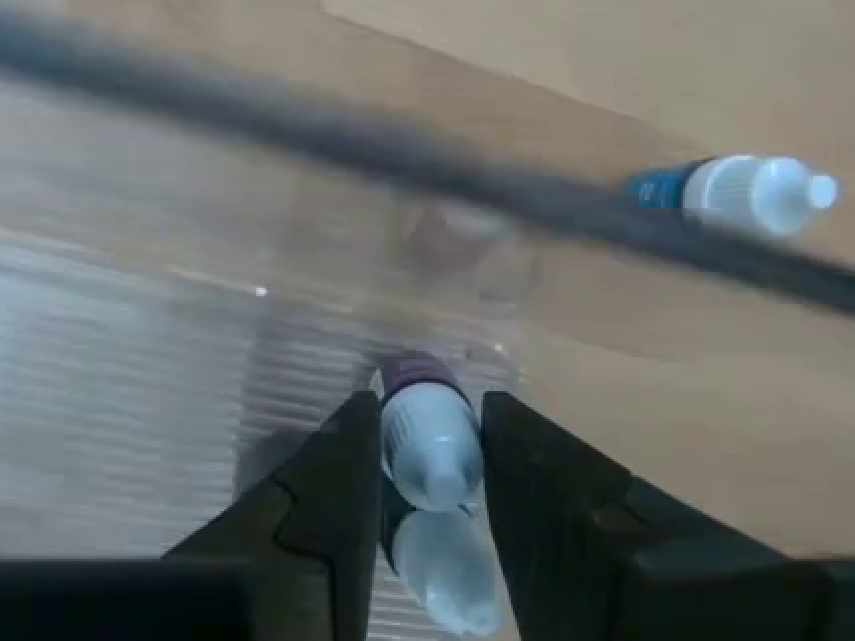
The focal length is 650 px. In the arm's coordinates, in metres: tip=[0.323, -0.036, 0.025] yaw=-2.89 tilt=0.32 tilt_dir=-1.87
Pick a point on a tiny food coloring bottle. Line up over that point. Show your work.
Tiny food coloring bottle: at (430, 438)
Going straight down, the gripper lands at: (445, 422)
Error right in the picture ≈ -0.005 m
Error up in the picture ≈ 0.000 m
Picture right, in the arm's axes = (cos(yaw), sin(yaw)) = (cos(-2.89), sin(-2.89)) = (-0.969, -0.249)
Picture up, in the arm's axes = (-sin(yaw), cos(yaw)) = (0.249, -0.969)
Move = error right · picture right + error up · picture up = -0.005 · (-0.969, -0.249) + 0.000 · (0.249, -0.969) = (0.005, 0.001) m
New position = tip + move = (0.323, -0.036) + (0.005, 0.001) = (0.328, -0.035) m
Length of the move = √(0.005² + 0.001²) = 0.005 m
Lined up before moving (within 0.02 m)? 0.005 < 0.02, so yes
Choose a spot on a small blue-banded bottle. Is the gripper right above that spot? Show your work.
Small blue-banded bottle: at (736, 188)
Going straight down, the gripper lands at: (445, 422)
Error right in the picture ≈ 0.062 m
Error up in the picture ≈ 0.042 m
Picture right, in the arm's axes = (cos(yaw), sin(yaw)) = (cos(-2.89), sin(-2.89)) = (-0.969, -0.249)
Picture up, in the arm's axes = (-sin(yaw), cos(yaw)) = (0.249, -0.969)
Move = error right · picture right + error up · picture up = 0.062 · (-0.969, -0.249) + 0.042 · (0.249, -0.969) = (-0.050, -0.056) m
New position = tip + move = (0.323, -0.036) + (-0.050, -0.056) = (0.273, -0.092) m
Length of the move = √((-0.050)² + (-0.056)²) = 0.075 m
Lined up (within 0.02 m)? 0.075 ≥ 0.02, so no
